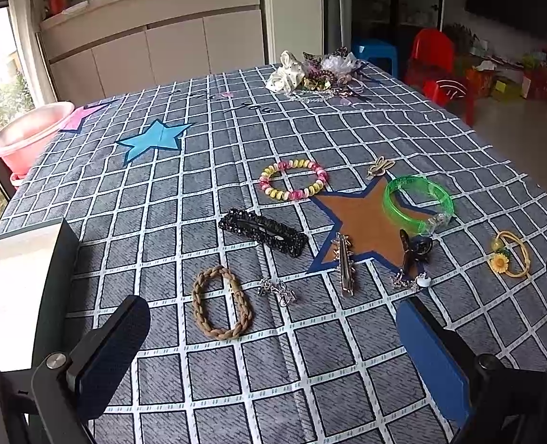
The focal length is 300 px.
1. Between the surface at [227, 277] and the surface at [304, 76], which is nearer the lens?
the surface at [227, 277]
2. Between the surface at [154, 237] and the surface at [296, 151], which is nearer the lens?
the surface at [154, 237]
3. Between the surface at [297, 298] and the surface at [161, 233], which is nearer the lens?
the surface at [297, 298]
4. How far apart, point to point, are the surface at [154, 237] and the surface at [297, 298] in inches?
approx. 5.8 inches
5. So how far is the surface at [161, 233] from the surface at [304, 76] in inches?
approx. 15.4 inches
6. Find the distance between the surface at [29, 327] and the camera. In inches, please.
approx. 7.5 inches
